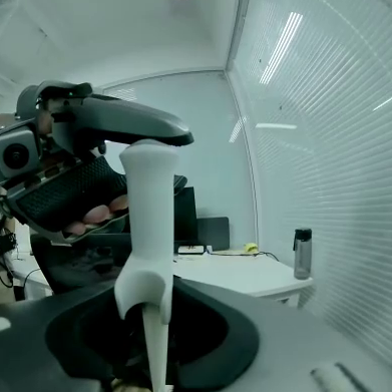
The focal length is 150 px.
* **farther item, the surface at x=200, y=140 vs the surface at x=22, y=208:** the surface at x=200, y=140
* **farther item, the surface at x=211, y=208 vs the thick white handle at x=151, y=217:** the surface at x=211, y=208
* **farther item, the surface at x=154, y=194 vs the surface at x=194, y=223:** the surface at x=194, y=223
